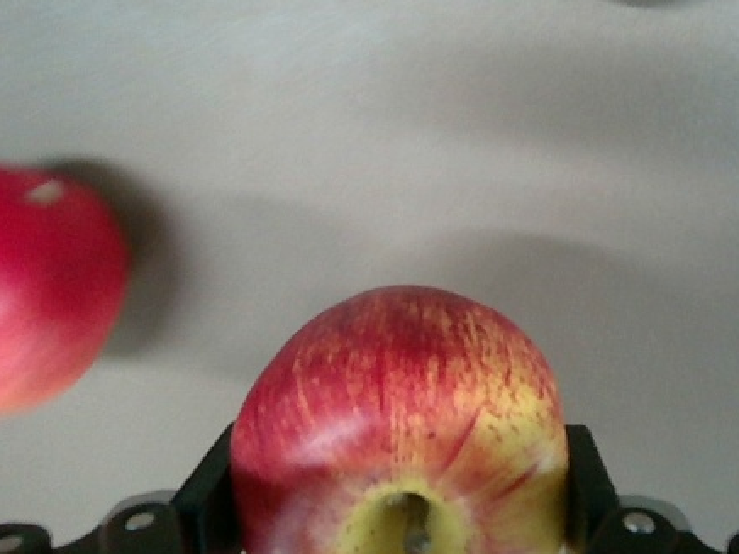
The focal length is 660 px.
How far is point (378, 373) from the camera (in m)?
0.125
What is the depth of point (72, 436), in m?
0.264
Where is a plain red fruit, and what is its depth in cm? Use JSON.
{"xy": [2, 290], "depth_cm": 18.0}
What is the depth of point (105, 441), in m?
0.264
